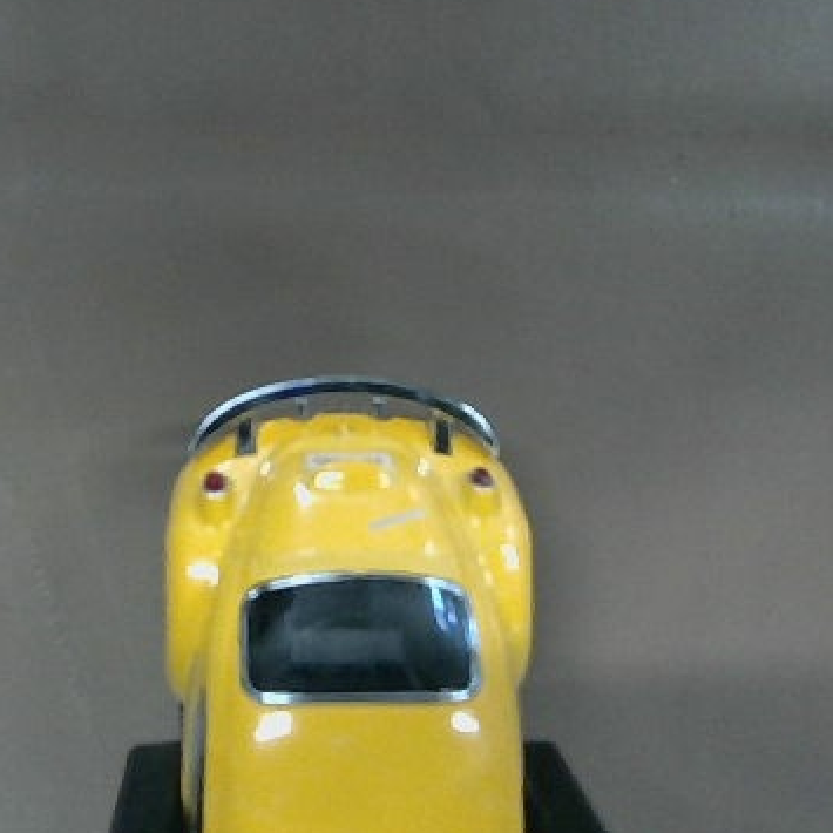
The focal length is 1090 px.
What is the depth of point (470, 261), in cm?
15.7
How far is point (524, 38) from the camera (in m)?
0.15
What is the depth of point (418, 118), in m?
0.15
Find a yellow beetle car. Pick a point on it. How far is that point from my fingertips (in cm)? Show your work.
Where the fingertips would meet: at (340, 808), depth ~ 16.0 cm
Yellow beetle car: at (353, 550), depth ~ 12.7 cm
Ahead = object depth - fingertip depth = 12.7 - 16.0 = -3.3 cm
Right of the fingertips ~ -0.1 cm
Down from the fingertips ~ -4.2 cm
Total distance = sqrt(ahead**2 + right**2 + down**2) = sqrt((-3.3)**2 + (-0.1)**2 + (-4.2)**2) = 5.3 cm
